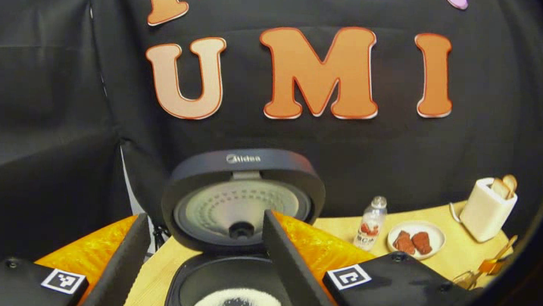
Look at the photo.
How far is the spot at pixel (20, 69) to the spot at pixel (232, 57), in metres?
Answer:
around 0.713 metres
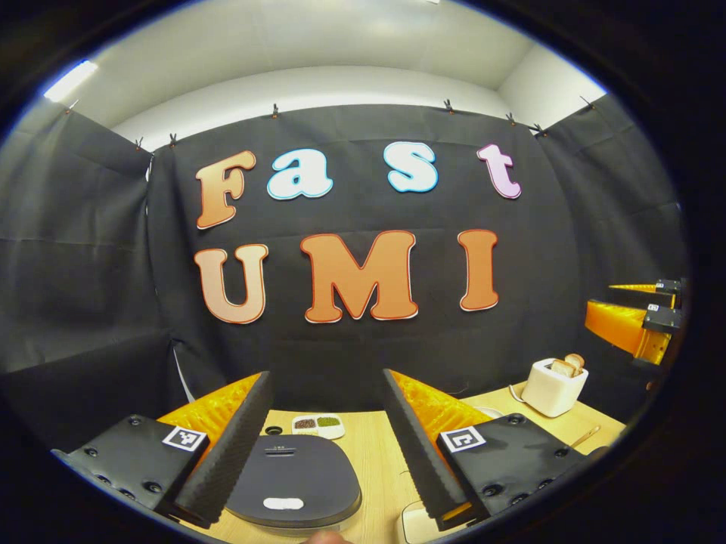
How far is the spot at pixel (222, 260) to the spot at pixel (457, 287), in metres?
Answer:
around 0.793 metres
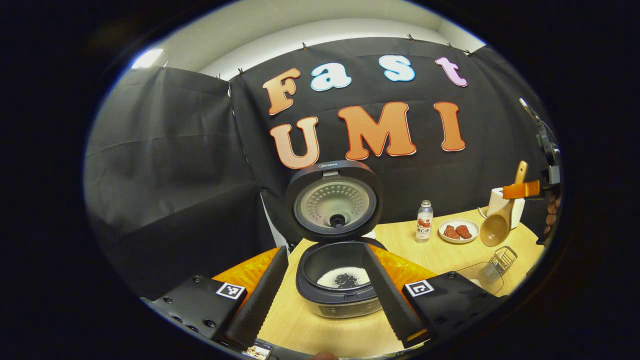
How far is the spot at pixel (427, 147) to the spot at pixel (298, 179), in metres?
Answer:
around 0.662 metres
